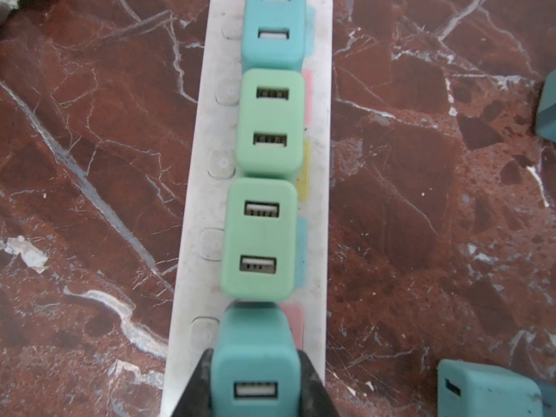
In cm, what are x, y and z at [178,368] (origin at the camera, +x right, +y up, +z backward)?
(-4.7, -7.0, -11.2)

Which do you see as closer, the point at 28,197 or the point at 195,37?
the point at 28,197

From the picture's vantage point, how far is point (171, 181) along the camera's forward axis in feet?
0.545

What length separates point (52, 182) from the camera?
15.9 cm

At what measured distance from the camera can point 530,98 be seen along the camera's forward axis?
201 millimetres

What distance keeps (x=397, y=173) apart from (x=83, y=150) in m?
0.216

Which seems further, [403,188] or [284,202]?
[403,188]

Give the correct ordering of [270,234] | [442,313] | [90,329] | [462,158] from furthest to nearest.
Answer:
[462,158], [442,313], [90,329], [270,234]

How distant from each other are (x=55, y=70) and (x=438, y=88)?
0.280 metres

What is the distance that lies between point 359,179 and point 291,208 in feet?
0.335

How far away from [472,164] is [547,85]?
0.073 m

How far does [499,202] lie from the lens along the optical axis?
18.3 cm

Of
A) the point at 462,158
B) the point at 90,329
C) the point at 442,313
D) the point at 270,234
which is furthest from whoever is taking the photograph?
the point at 462,158

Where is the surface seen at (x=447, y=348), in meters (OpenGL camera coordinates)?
(0.100, -0.078, -0.160)

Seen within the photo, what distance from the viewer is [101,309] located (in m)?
0.145

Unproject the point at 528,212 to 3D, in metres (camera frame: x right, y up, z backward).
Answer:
(0.161, -0.003, -0.183)

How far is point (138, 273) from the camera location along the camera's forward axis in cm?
15.2

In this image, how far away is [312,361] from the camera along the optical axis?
0.124 meters

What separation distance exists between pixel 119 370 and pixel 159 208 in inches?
3.70

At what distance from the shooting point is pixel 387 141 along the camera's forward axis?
0.608 ft

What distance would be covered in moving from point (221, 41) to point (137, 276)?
0.142 m

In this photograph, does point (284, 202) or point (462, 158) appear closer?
point (284, 202)

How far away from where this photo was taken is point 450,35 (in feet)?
0.682
